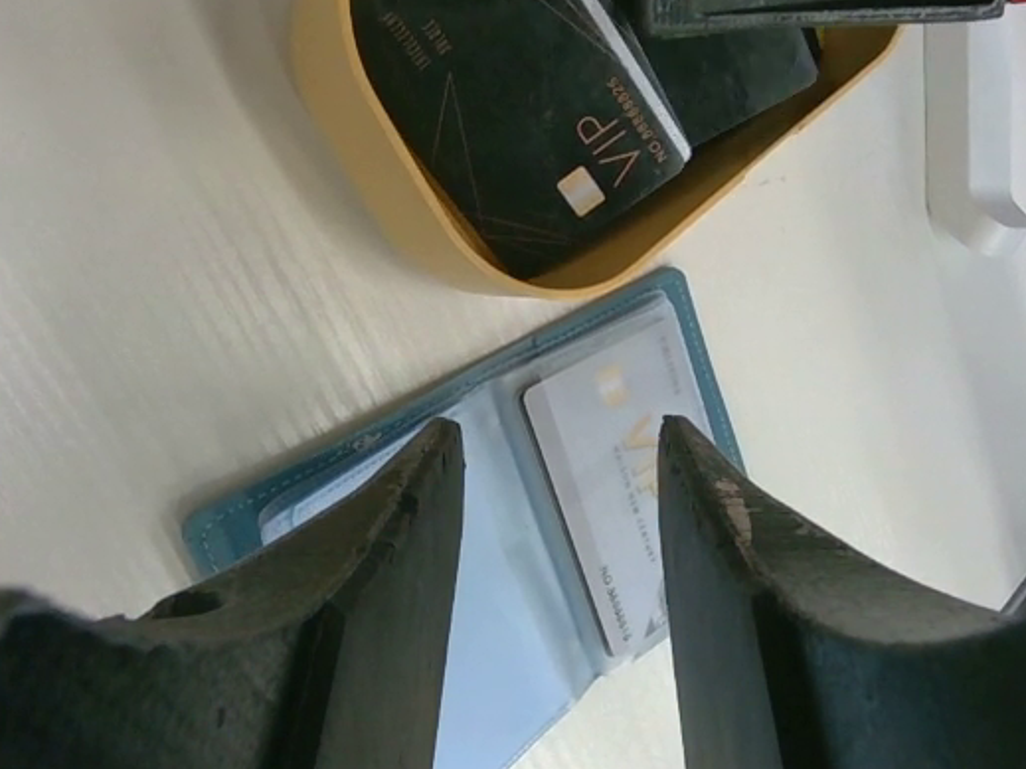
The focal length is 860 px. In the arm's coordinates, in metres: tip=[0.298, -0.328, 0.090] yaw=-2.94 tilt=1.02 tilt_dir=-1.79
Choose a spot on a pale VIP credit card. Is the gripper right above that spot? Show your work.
Pale VIP credit card: at (599, 406)
Spot straight below the gripper: (385, 407)
Offset right in the image ≈ 0.059 m
Offset up in the image ≈ -0.002 m
Image right, in the arm's axes = (cos(yaw), sin(yaw)) = (cos(-2.94), sin(-2.94)) = (-0.980, -0.200)
Image up, in the arm's axes = (-sin(yaw), cos(yaw)) = (0.200, -0.980)
Move = offset right × image right + offset up × image up = 0.059 × (-0.980, -0.200) + (-0.002) × (0.200, -0.980) = (-0.058, -0.010) m
New position = tip + move = (0.298, -0.328) + (-0.058, -0.010) = (0.240, -0.338) m
Length of the move = √((-0.058)² + (-0.010)²) = 0.059 m
Lined up (within 0.02 m)? 0.059 ≥ 0.02, so no
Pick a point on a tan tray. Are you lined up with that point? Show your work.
Tan tray: at (424, 228)
Spot straight below the gripper: (385, 407)
Offset right in the image ≈ -0.005 m, after correcting for the viewing angle (in raw pixels, the point is right of the landing spot)
Offset up in the image ≈ 0.041 m
Image right, in the arm's axes = (cos(yaw), sin(yaw)) = (cos(-2.94), sin(-2.94)) = (-0.980, -0.200)
Image up, in the arm's axes = (-sin(yaw), cos(yaw)) = (0.200, -0.980)
Move = offset right × image right + offset up × image up = -0.005 × (-0.980, -0.200) + 0.041 × (0.200, -0.980) = (0.013, -0.039) m
New position = tip + move = (0.298, -0.328) + (0.013, -0.039) = (0.311, -0.367) m
Length of the move = √(0.013² + (-0.039)²) = 0.041 m
Lined up (within 0.02 m)? 0.041 ≥ 0.02, so no
